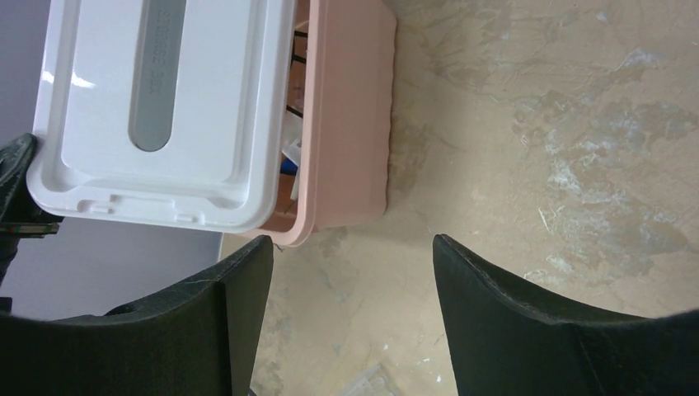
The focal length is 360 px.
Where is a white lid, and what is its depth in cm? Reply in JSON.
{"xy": [166, 69], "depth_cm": 29.8}
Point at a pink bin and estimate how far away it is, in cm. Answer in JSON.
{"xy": [343, 171], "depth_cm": 34.2}
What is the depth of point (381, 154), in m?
0.402
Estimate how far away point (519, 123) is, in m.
0.325
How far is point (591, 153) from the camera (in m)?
0.286
